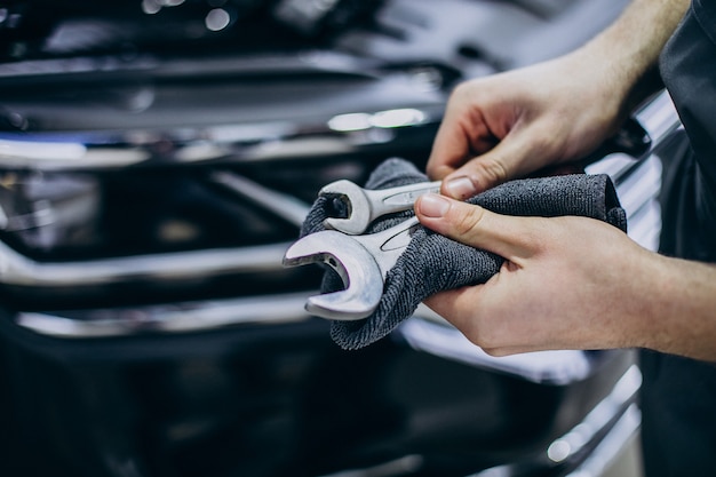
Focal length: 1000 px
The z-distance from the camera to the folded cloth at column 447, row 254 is 0.767m.
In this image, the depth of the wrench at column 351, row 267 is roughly 0.736m.
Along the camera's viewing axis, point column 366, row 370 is 0.984m out.
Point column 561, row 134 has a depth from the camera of 0.926m.
